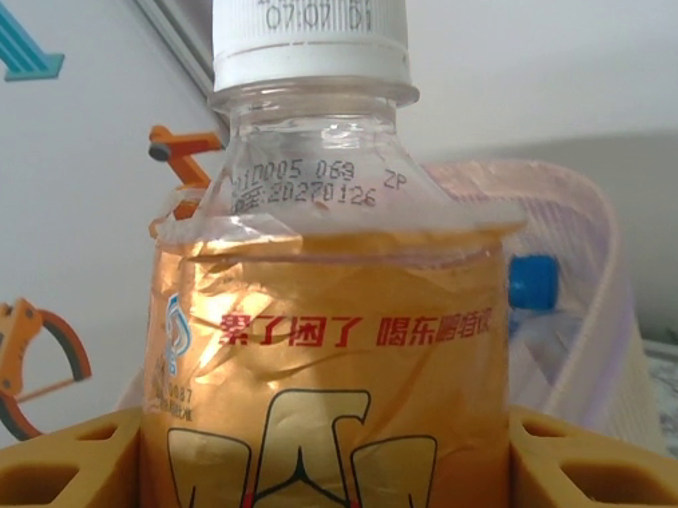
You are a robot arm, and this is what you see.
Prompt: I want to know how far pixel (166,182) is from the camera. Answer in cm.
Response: 59.7 centimetres

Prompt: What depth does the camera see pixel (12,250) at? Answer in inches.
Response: 19.8 inches

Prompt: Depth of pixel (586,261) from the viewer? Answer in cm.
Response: 26.9 centimetres

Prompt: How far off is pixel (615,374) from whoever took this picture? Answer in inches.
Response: 7.9 inches

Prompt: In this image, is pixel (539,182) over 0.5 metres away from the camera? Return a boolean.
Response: false

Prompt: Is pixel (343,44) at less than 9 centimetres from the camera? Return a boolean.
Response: true

